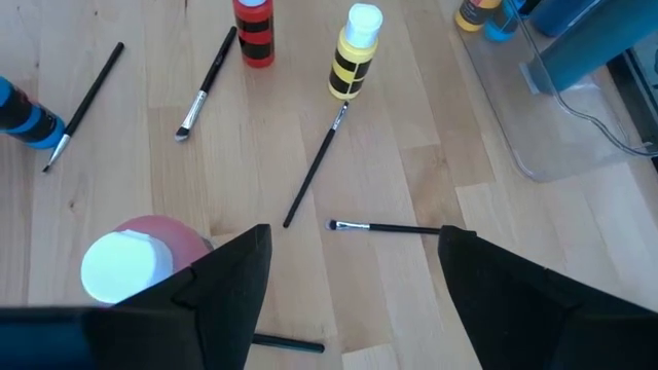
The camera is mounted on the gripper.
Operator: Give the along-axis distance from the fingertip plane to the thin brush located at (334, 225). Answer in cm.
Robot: About 17.4 cm.
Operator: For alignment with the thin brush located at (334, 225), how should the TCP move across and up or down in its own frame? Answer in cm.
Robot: Left: 0.5 cm, down: 8.7 cm.
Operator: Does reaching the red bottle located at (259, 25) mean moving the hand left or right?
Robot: Left.
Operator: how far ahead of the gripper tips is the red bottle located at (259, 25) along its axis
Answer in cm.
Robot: About 22.0 cm.
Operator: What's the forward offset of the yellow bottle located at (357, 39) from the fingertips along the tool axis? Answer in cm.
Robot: About 19.0 cm.
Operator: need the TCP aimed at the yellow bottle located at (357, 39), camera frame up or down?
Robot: Up.
